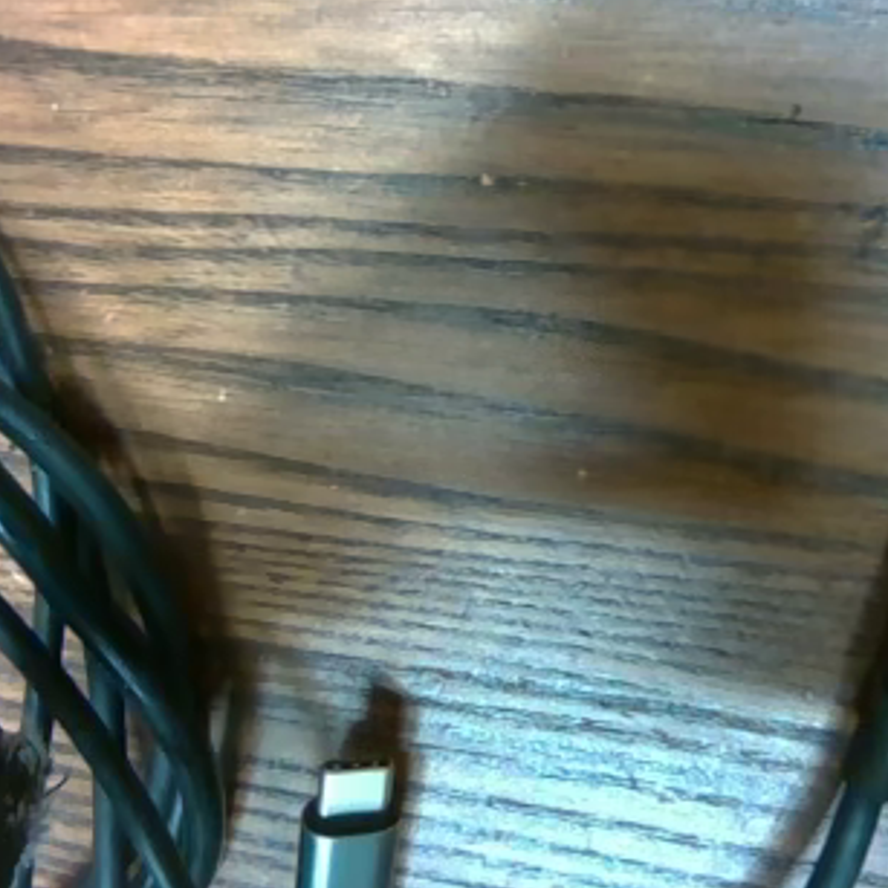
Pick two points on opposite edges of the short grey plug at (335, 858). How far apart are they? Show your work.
Physical span ≈ 1.1 cm
Edges: (300, 856), (395, 864)
Apparent span = √((395 - 300)² + (864 - 856)²) = 95 px
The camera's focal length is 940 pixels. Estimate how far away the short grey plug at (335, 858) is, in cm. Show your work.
Depth = focal length · physical span / apparent span = 940 · 1.1 / 95 = 10.9 cm
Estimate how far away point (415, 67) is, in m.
0.09
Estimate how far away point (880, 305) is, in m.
0.09
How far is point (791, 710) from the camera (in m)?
0.10
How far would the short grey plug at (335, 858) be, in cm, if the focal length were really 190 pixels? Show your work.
Depth = focal length · physical span / apparent span = 190 · 1.1 / 95 = 2.2 cm
